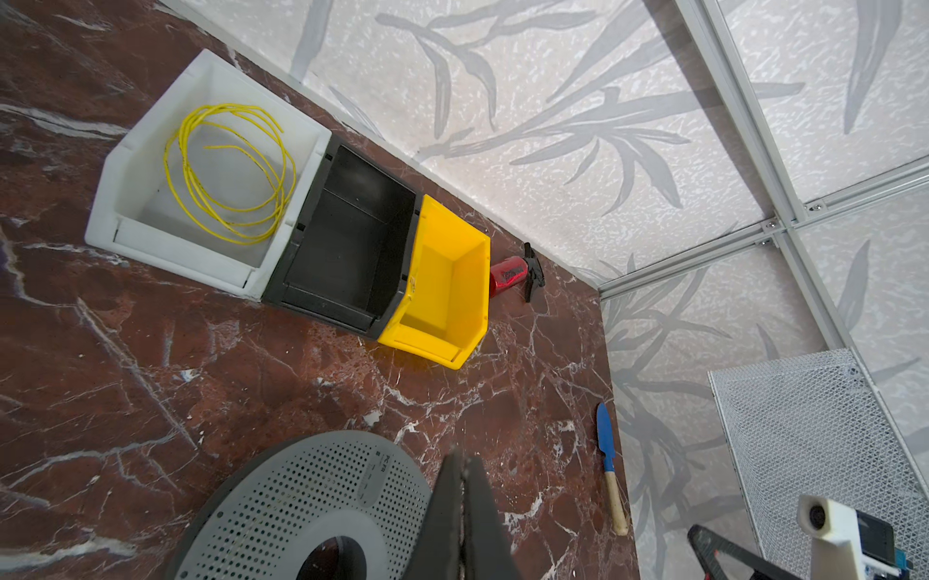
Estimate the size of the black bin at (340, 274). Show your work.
Real size ≈ 18.3 cm
Edge pixels: (322, 320), (386, 173)
Size in the image = sqrt((386 - 322)^2 + (320 - 173)^2) = 160 px
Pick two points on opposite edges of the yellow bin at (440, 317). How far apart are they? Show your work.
Real size ≈ 18.4 cm
Edge pixels: (425, 357), (467, 224)
Size in the image = sqrt((467 - 425)^2 + (357 - 224)^2) = 139 px
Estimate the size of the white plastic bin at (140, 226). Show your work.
Real size ≈ 18.6 cm
Edge pixels: (168, 270), (247, 76)
Size in the image = sqrt((247 - 168)^2 + (270 - 76)^2) = 209 px
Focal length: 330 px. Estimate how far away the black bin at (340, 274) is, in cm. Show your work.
Distance from the camera = focal length * real size / size in the image = 330 * 18.3 / 160 = 37.7 cm
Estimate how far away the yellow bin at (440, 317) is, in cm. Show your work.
Distance from the camera = focal length * real size / size in the image = 330 * 18.4 / 139 = 43.7 cm
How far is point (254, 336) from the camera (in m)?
0.320
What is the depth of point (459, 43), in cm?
42.7
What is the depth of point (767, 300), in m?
0.634
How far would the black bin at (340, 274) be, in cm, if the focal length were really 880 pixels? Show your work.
Distance from the camera = focal length * real size / size in the image = 880 * 18.3 / 160 = 100.7 cm
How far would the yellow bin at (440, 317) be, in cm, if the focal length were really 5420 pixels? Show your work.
Distance from the camera = focal length * real size / size in the image = 5420 * 18.4 / 139 = 717.5 cm
